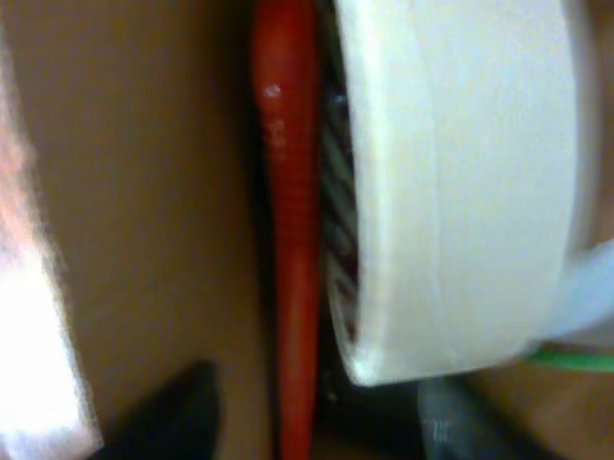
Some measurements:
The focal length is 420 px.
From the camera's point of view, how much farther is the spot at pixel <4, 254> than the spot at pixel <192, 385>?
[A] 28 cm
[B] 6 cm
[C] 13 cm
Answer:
[C] 13 cm
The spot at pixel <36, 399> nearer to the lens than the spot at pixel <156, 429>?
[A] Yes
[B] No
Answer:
[B] No
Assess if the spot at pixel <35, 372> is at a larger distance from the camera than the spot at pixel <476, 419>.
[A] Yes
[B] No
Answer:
[A] Yes
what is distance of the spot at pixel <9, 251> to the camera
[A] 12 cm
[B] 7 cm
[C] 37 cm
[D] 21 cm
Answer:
[D] 21 cm
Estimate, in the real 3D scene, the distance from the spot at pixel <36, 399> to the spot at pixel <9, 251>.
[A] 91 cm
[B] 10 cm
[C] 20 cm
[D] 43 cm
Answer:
[B] 10 cm
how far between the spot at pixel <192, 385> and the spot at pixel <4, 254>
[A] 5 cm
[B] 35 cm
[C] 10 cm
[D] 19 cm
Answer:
[D] 19 cm
